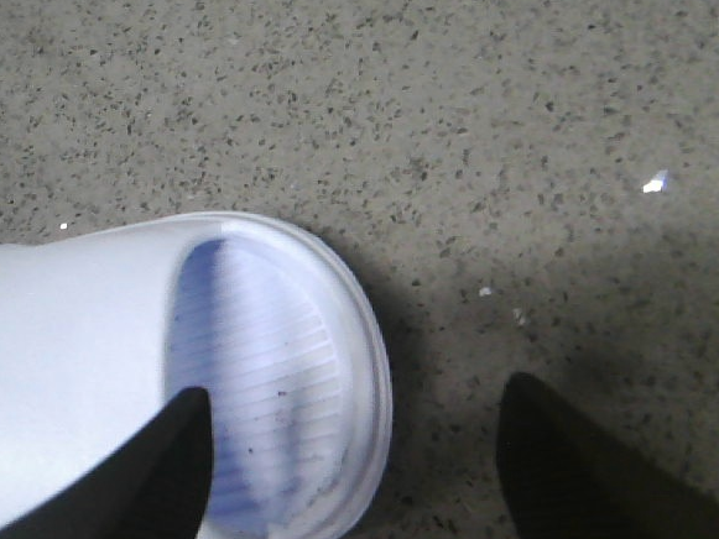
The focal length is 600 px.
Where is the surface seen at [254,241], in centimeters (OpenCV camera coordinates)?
(-2.9, -0.8, 16.5)

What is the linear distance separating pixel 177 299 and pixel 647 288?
0.392 ft

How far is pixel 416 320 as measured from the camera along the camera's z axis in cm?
17.0

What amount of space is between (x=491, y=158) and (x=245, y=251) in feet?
0.254

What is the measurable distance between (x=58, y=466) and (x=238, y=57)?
15.2cm

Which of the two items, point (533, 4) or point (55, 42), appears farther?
point (55, 42)

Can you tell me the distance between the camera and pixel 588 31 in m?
0.186

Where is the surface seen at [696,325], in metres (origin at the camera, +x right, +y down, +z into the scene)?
(0.082, 0.014, 0.150)

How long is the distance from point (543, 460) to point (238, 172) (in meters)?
0.145

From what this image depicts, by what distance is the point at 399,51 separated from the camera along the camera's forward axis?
0.204 m

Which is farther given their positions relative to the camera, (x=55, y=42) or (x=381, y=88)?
(x=55, y=42)

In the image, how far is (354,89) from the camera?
8.01 inches

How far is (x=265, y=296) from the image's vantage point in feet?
0.537

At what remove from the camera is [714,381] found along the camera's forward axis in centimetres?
14.5

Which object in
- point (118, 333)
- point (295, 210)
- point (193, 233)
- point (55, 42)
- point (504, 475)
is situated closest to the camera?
point (504, 475)

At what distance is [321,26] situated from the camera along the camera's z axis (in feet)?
0.713

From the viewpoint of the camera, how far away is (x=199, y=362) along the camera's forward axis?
155 millimetres

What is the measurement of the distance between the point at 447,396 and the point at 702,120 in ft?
0.335

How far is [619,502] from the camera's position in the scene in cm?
7.3

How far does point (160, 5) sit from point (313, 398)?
0.183m

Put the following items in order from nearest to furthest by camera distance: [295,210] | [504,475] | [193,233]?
1. [504,475]
2. [193,233]
3. [295,210]

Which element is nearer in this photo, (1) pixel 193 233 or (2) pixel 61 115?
(1) pixel 193 233

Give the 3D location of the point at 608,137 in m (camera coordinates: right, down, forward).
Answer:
(0.070, -0.037, 0.172)
